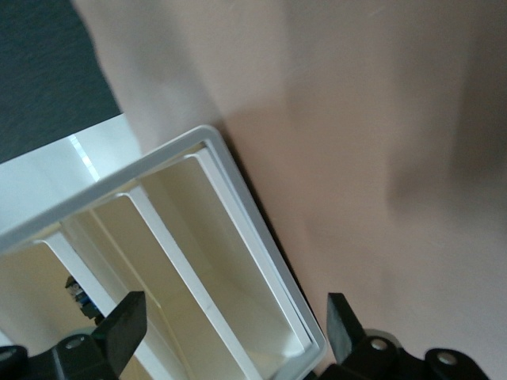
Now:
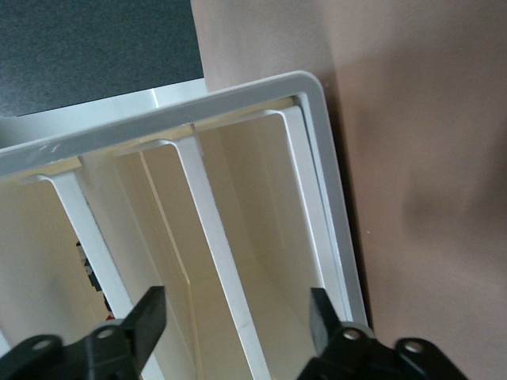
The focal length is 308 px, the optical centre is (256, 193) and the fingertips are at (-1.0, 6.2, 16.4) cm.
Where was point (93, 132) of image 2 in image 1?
[66, 202]
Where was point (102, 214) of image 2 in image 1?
[84, 256]
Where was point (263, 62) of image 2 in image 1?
[176, 112]
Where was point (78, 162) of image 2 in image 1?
[59, 224]
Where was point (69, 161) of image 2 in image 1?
[54, 225]
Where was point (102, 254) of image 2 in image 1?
[94, 284]
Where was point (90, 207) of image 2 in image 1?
[77, 253]
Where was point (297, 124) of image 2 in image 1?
[208, 160]
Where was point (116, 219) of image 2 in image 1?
[94, 259]
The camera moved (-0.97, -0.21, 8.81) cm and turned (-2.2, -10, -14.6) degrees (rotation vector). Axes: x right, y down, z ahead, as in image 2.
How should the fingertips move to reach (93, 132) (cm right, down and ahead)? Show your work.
Match in image 1: (66, 202)
Lens distortion: small
Without the rotation = (66, 202) rotated by (2.2, 10, 14.6) degrees = (138, 152)
Shift in x = 138 - 93 = 45 px
Pixels from centre = 138 - 256 = -118 px
Depth = (focal length * move right - pixels from centre * move ahead) / shift = (308 * (-0.97) - (-118) * 8.81) / 45 = (-298.76 - (-1039.58)) / 45 = 740.82 / 45 = 16.5 cm
Right of the camera = (x - centre x) * depth / focal length = (93 - 256) * 16.5 / 308 = -8.7 cm
Down from the camera = (y - centre y) * depth / focal length = (132 - 193) * 16.5 / 308 = -3.3 cm
From the fingertips = (right, down, depth) - fingertips = (-8.7, -3.3, 16.5) - (-1.0, 6.2, 16.4) = (-7.7, -9.5, 0.1) cm
Between the fingers? no
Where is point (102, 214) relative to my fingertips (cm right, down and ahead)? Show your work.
Match in image 1: (84, 256)
Lens distortion: small
Without the rotation = (84, 256) rotated by (2.2, 10, 14.6) degrees = (141, 204)
Shift in x = 141 - 102 = 39 px
Pixels from centre = 141 - 256 = -115 px
Depth = (focal length * move right - pixels from centre * move ahead) / shift = (308 * (-0.97) - (-115) * 8.81) / 39 = (-298.76 - (-1013.15)) / 39 = 714.39 / 39 = 18.3 cm
Right of the camera = (x - centre x) * depth / focal length = (102 - 256) * 18.3 / 308 = -9.2 cm
Down from the camera = (y - centre y) * depth / focal length = (214 - 193) * 18.3 / 308 = 1.2 cm
From the fingertips = (right, down, depth) - fingertips = (-9.2, 1.2, 18.3) - (-1.0, 6.2, 16.4) = (-8.2, -5.0, 1.9) cm
Between the fingers? no
